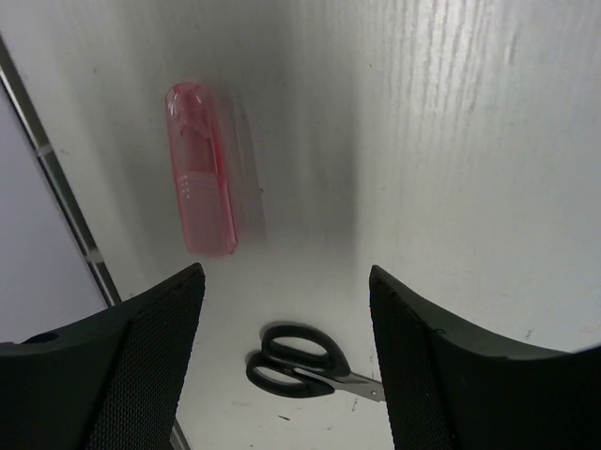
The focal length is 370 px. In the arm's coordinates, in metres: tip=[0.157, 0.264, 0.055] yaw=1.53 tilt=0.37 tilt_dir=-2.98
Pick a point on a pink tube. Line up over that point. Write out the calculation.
Pink tube: at (201, 169)
Where the gripper would land: (295, 220)
Gap right in the picture ≈ -0.041 m
Gap up in the picture ≈ 0.029 m
Picture right, in the arm's axes = (cos(yaw), sin(yaw)) = (cos(1.53), sin(1.53)) = (0.041, 0.999)
Picture up, in the arm's axes = (-sin(yaw), cos(yaw)) = (-0.999, 0.041)
Move = gap right · picture right + gap up · picture up = -0.041 · (0.041, 0.999) + 0.029 · (-0.999, 0.041) = (-0.031, -0.040) m
New position = tip + move = (0.157, 0.264) + (-0.031, -0.040) = (0.126, 0.224) m
Length of the move = √((-0.031)² + (-0.040)²) = 0.051 m
Lined up before moving (within 0.02 m)? 0.051 ≥ 0.02, so no
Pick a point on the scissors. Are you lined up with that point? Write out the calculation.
Scissors: at (299, 362)
Where the gripper would land: (295, 220)
Gap right in the picture ≈ 0.003 m
Gap up in the picture ≈ -0.102 m
Picture right, in the arm's axes = (cos(yaw), sin(yaw)) = (cos(1.53), sin(1.53)) = (0.041, 0.999)
Picture up, in the arm's axes = (-sin(yaw), cos(yaw)) = (-0.999, 0.041)
Move = gap right · picture right + gap up · picture up = 0.003 · (0.041, 0.999) + (-0.102) · (-0.999, 0.041) = (0.102, -0.001) m
New position = tip + move = (0.157, 0.264) + (0.102, -0.001) = (0.259, 0.263) m
Length of the move = √(0.102² + (-0.001)²) = 0.102 m
Lined up (within 0.02 m)? 0.102 ≥ 0.02, so no
